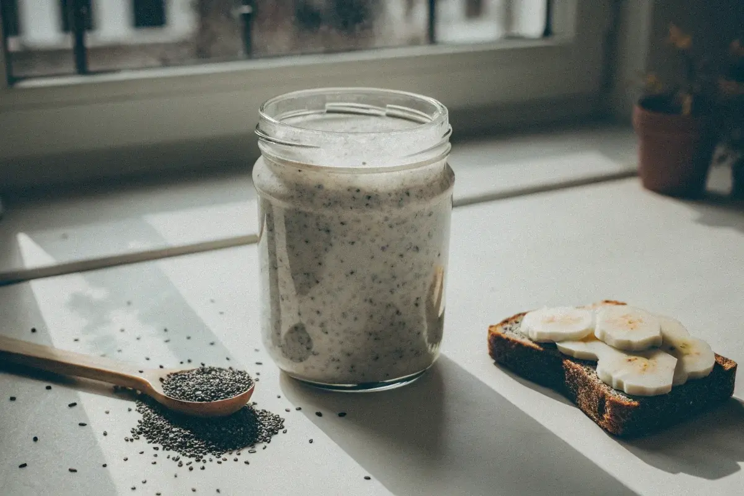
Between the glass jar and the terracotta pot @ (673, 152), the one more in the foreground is the glass jar.
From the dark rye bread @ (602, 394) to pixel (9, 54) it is 0.448 metres.
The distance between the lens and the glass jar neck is 0.576 metres.
